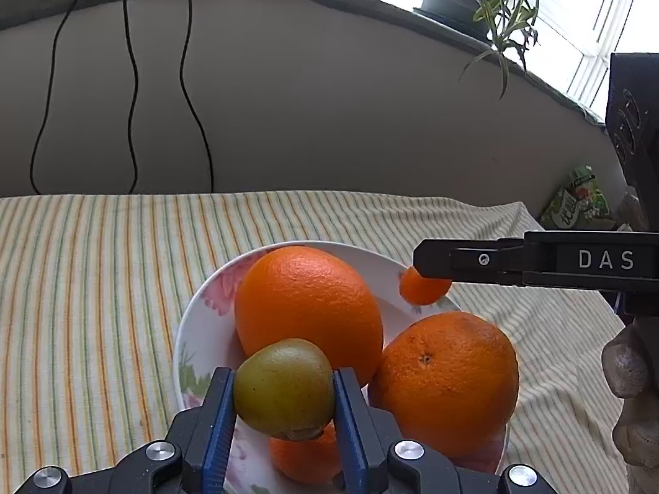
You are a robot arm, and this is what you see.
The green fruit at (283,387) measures 3.0 centimeters across.
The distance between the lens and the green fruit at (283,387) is 10.6 centimeters.
